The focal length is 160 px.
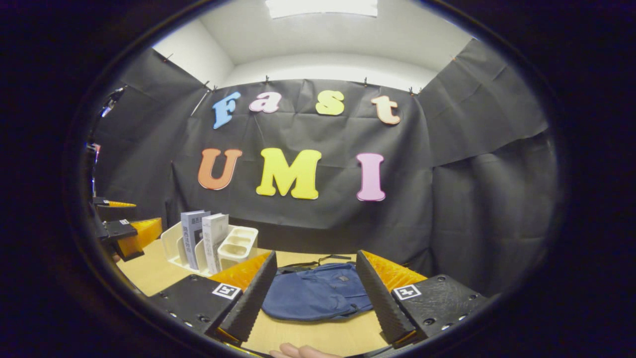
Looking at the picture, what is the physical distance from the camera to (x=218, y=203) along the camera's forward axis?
2.897 ft

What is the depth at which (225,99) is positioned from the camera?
100.7 centimetres

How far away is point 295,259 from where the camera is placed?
77.2cm

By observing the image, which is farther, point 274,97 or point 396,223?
point 274,97

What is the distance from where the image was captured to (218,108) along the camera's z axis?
1.001 meters

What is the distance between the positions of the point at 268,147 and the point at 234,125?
388mm

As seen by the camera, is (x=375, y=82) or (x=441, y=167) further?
(x=375, y=82)

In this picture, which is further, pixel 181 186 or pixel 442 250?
pixel 181 186

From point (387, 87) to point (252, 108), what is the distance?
1.054 m

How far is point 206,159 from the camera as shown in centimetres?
93.6

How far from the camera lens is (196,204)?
88.2 cm

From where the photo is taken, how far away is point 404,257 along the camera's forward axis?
2.640ft

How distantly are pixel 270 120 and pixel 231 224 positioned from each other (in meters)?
0.787

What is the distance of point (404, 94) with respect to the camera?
0.899 meters

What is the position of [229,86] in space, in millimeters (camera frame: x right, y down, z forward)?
(-810, -1153, 1055)

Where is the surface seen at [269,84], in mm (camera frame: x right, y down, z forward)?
(-373, -1011, 1008)

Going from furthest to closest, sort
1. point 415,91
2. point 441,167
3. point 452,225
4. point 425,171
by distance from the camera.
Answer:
point 415,91
point 425,171
point 441,167
point 452,225

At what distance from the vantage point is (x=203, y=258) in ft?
1.420

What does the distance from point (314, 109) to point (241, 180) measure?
70.2 cm

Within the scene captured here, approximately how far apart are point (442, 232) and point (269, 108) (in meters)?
1.404

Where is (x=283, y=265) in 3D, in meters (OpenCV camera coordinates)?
(-0.144, 0.377, 0.686)

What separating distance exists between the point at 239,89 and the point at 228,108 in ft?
0.897

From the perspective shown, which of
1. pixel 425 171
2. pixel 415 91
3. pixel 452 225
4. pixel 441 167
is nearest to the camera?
pixel 452 225
